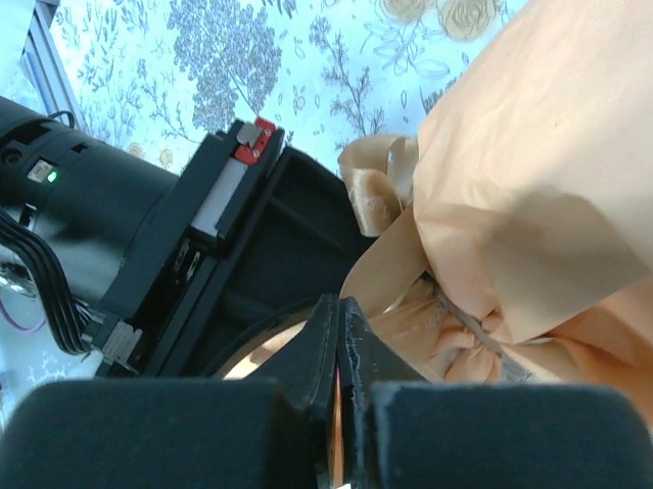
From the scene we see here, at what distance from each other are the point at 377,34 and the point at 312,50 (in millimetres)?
49

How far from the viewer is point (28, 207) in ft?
0.460

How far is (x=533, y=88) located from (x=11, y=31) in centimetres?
69.2

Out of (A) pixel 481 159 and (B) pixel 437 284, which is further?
(B) pixel 437 284

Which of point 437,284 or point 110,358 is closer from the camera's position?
point 110,358

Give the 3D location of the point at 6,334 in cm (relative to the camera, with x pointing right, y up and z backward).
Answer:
(-50.0, -14.1, -70.2)

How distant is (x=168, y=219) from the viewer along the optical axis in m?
0.137

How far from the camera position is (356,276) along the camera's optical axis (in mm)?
164

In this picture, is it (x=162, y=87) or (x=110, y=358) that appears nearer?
(x=110, y=358)

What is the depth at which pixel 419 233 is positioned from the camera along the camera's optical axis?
0.162 meters

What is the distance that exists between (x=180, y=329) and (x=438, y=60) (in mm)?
180

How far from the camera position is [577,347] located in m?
0.155

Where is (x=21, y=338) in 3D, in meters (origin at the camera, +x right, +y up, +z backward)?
(-0.445, -0.138, -0.656)

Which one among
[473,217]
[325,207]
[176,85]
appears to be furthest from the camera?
[176,85]

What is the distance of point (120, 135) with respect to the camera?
441 millimetres

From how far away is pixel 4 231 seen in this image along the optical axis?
0.442ft

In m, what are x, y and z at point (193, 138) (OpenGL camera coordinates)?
(-0.107, 0.086, -0.363)

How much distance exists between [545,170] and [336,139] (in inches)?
6.78

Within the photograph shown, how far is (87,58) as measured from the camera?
481 mm

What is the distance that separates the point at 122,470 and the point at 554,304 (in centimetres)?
13.3

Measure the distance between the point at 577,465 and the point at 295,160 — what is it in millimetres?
152

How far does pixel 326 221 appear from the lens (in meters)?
0.174

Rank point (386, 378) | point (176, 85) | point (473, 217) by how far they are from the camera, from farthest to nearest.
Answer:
point (176, 85)
point (473, 217)
point (386, 378)
